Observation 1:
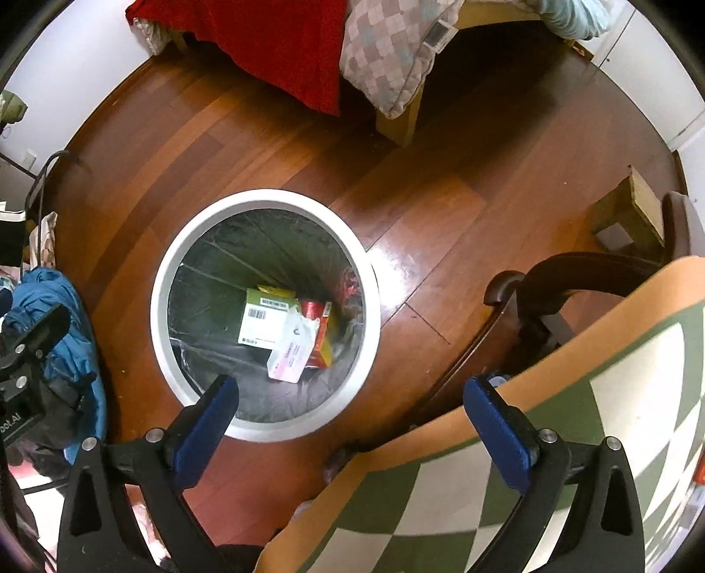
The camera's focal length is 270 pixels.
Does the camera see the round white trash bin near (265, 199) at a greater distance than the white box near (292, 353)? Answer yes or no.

no

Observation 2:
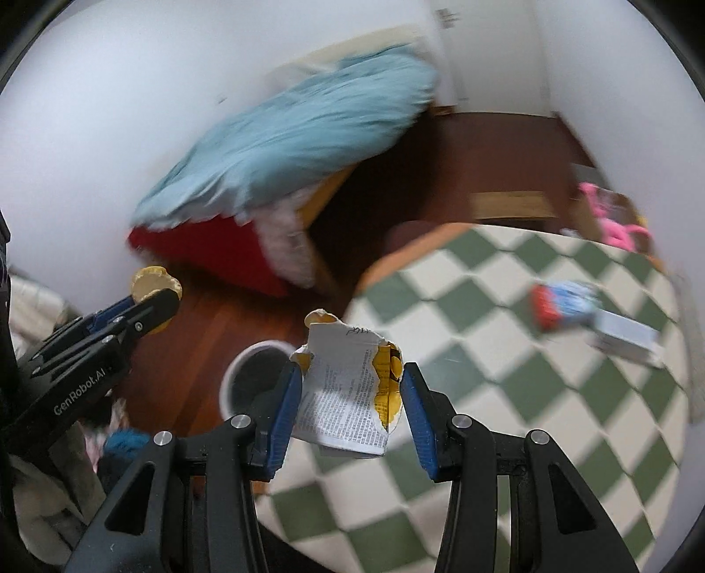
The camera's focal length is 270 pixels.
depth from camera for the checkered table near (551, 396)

23.9 centimeters

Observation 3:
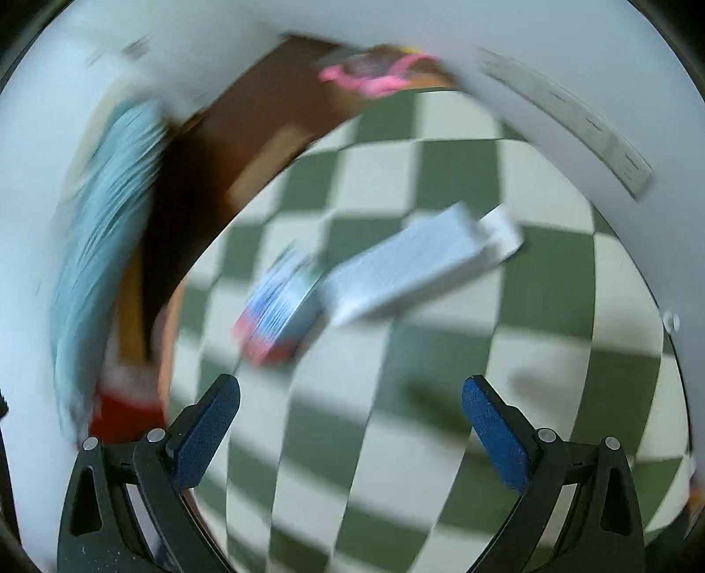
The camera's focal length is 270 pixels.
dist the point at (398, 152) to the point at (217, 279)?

24.6 centimeters

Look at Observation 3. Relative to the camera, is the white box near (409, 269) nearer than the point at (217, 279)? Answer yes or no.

yes

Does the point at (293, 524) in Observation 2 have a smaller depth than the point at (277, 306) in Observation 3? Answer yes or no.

no

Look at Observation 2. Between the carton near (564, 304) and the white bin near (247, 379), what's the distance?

70.9 centimeters

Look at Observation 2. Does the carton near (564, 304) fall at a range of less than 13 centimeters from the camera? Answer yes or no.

no

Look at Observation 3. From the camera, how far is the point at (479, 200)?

18.2 centimeters

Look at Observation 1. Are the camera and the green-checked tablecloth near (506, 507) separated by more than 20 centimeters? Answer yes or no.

no

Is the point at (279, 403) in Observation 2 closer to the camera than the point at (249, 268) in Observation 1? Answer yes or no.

yes

